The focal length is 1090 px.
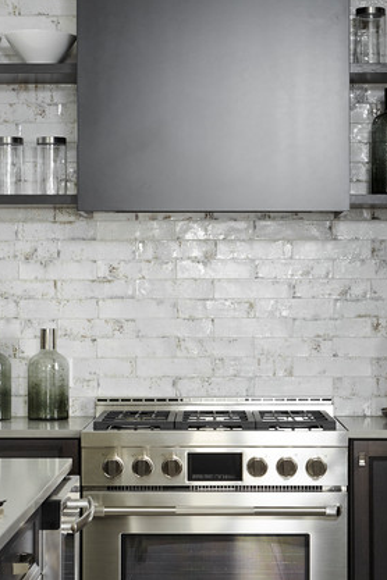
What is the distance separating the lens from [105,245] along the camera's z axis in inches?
173

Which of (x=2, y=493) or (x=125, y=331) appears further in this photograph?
(x=125, y=331)

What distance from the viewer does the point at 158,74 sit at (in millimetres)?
4031

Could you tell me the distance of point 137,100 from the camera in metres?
4.03

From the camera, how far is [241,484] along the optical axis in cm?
377

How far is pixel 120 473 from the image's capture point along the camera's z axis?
378cm

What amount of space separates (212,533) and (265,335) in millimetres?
918

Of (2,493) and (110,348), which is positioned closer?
(2,493)

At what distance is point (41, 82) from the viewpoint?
14.3 feet

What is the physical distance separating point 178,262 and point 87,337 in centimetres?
48

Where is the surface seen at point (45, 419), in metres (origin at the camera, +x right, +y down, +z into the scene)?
(-0.57, 0.50, 4.14)

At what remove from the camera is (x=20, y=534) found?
2.30 m

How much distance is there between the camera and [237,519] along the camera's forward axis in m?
3.78

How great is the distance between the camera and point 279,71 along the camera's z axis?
403cm

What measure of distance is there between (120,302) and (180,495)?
94 cm

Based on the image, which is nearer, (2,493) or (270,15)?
(2,493)

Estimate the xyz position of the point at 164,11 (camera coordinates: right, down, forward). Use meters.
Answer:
(-0.10, -1.02, 4.03)

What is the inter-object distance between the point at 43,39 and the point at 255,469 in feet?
5.89

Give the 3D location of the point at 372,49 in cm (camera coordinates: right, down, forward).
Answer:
(69, -92, 421)

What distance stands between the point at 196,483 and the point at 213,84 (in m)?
1.46

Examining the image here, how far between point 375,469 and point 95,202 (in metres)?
1.41
